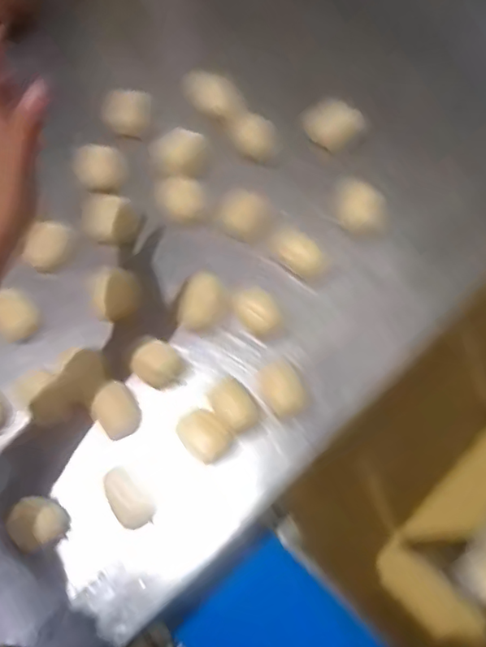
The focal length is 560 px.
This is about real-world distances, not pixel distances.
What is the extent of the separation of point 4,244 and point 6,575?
336mm

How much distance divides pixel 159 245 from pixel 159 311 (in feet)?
0.27

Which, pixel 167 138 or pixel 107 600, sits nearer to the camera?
pixel 107 600

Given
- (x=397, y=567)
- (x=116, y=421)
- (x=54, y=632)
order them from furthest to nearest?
(x=397, y=567), (x=116, y=421), (x=54, y=632)

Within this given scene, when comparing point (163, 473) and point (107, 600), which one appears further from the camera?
point (163, 473)

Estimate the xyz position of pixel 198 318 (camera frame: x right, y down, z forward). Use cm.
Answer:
(-4.9, -0.5, 62.7)

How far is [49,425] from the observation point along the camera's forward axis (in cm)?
59.8

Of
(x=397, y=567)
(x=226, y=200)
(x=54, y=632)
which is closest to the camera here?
(x=54, y=632)

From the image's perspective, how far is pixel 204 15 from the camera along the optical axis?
0.94 metres

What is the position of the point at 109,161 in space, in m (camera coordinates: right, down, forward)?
(-0.160, -0.193, 0.686)

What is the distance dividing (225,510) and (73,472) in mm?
163

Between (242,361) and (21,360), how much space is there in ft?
0.80

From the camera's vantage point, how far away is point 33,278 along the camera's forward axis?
0.67 m

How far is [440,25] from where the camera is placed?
110.8 centimetres

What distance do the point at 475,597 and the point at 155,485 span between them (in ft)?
1.06

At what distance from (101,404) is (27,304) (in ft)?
0.51

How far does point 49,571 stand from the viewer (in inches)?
21.59

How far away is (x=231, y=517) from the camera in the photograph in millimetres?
575

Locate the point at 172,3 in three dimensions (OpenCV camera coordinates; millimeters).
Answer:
(-112, -512, 924)

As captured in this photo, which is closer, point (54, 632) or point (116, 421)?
point (54, 632)

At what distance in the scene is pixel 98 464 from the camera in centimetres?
59.1

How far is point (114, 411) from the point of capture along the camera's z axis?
599 millimetres

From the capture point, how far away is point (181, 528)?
574mm
